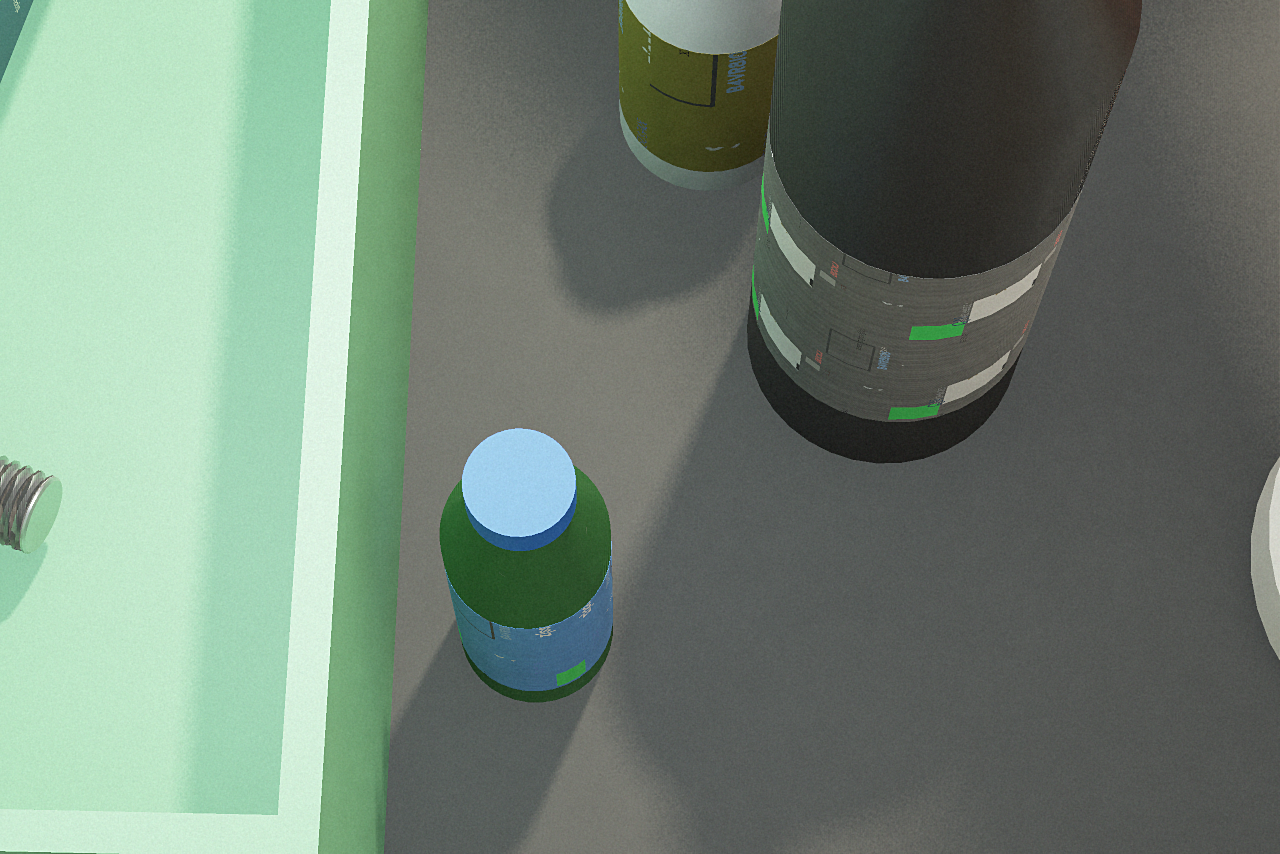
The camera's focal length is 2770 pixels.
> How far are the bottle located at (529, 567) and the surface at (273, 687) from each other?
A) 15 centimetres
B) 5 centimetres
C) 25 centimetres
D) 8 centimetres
A
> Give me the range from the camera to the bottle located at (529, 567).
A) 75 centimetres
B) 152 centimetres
A
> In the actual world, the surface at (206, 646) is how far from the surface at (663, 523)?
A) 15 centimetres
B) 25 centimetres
A
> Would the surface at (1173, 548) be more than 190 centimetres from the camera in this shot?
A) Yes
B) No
B
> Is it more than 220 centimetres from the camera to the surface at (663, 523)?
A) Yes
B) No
B
